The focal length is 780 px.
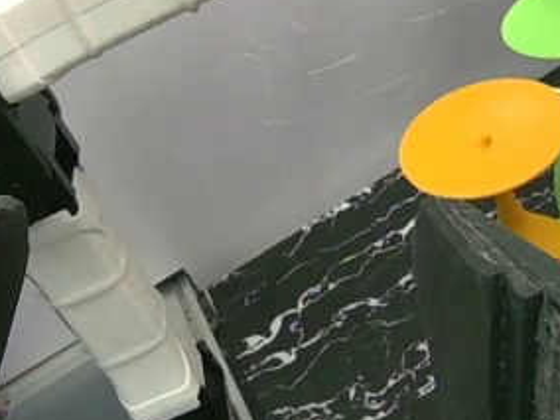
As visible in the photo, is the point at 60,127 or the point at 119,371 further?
the point at 119,371

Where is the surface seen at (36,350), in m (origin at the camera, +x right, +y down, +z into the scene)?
(-0.282, 0.160, 0.912)

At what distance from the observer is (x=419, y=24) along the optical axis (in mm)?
870

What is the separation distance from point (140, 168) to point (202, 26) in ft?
0.559

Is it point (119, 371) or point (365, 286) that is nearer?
point (119, 371)

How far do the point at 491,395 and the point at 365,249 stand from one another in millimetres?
726

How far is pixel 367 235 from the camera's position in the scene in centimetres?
84.9

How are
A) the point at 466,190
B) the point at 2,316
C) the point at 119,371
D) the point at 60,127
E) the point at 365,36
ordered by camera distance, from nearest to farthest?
the point at 2,316 < the point at 466,190 < the point at 60,127 < the point at 119,371 < the point at 365,36

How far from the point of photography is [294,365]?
2.478 feet

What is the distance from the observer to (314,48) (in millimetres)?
843

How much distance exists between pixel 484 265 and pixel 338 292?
69.7 cm

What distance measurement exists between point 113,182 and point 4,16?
459 millimetres

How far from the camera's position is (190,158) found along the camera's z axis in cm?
85.8

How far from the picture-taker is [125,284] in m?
0.505

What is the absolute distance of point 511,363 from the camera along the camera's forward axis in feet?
0.331

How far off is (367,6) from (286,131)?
6.52 inches

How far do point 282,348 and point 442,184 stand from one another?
1.568ft

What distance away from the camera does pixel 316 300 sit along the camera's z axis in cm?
80.8

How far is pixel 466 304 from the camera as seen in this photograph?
0.391ft

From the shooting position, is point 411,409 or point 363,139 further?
point 363,139

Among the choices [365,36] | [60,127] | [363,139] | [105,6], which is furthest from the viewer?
[363,139]

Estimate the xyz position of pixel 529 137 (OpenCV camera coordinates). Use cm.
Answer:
(10.5, -3.1, 32.6)

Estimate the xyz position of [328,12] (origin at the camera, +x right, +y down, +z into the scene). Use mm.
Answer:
(52, -214, 827)
